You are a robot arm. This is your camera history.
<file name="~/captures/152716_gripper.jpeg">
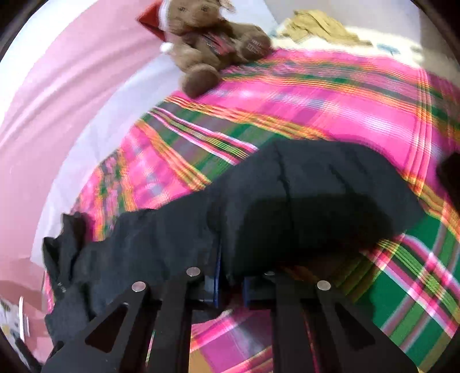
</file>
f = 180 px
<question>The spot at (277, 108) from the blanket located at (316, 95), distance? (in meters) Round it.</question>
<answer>About 0.07 m apart.</answer>
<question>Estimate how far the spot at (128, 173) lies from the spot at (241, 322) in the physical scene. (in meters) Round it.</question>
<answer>About 0.44 m.</answer>
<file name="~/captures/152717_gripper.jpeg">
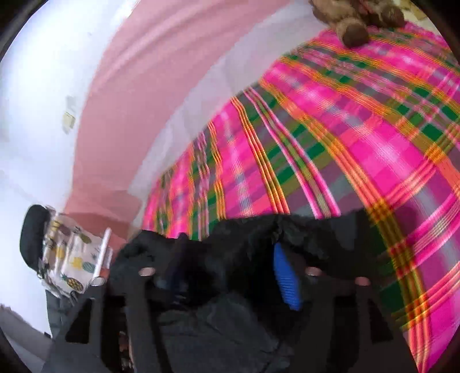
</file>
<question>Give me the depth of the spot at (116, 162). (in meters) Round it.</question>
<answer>About 0.85 m from the camera.</answer>
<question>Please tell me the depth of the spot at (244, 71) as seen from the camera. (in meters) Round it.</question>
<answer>I'd say 0.57 m.</answer>
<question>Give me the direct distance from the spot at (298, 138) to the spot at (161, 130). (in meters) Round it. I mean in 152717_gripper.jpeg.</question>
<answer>Looks like 0.64 m.</answer>
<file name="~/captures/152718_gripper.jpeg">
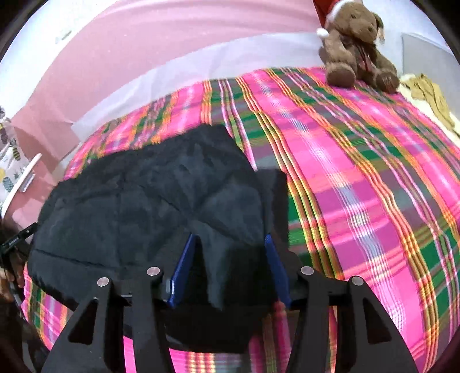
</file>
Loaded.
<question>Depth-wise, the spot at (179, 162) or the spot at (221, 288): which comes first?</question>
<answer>Should be the spot at (221, 288).</answer>
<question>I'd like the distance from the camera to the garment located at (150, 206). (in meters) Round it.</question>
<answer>It's roughly 0.16 m from the lens.</answer>
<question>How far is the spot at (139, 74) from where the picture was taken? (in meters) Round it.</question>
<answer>Depth: 0.59 m.</answer>
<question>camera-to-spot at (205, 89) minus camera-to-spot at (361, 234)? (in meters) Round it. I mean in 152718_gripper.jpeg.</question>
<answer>The gap is 0.44 m.</answer>
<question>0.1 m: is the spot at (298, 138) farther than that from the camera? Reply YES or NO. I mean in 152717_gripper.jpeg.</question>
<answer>YES</answer>
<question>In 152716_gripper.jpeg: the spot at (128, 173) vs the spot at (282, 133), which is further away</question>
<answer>I think the spot at (128, 173).</answer>
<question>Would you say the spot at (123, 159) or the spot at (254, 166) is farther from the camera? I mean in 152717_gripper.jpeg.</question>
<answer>The spot at (123, 159) lies farther out.</answer>
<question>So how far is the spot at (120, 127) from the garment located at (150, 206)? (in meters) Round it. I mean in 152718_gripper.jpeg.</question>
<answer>approx 0.64 m</answer>
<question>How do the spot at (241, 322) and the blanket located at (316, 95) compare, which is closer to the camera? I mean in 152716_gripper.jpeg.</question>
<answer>The spot at (241, 322) is the nearer one.</answer>
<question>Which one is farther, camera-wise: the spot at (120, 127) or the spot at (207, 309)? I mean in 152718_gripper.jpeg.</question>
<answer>The spot at (120, 127).</answer>
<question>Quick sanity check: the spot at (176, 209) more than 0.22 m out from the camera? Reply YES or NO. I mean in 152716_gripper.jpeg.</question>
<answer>NO</answer>
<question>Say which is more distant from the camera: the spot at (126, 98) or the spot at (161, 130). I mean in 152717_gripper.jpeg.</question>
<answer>That's the spot at (161, 130).</answer>
